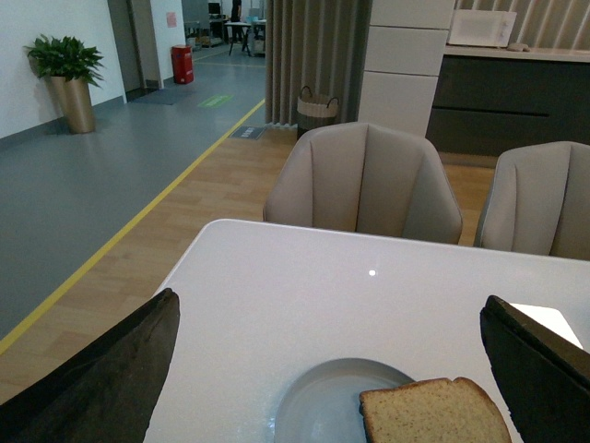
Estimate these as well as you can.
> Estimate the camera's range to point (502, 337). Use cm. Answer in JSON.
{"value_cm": 9.0}
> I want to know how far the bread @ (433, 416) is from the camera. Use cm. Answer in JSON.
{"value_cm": 39.2}
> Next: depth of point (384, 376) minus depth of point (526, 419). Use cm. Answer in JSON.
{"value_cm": 38.2}
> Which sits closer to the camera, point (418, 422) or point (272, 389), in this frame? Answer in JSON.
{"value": "point (418, 422)"}
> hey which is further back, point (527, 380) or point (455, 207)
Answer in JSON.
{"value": "point (455, 207)"}
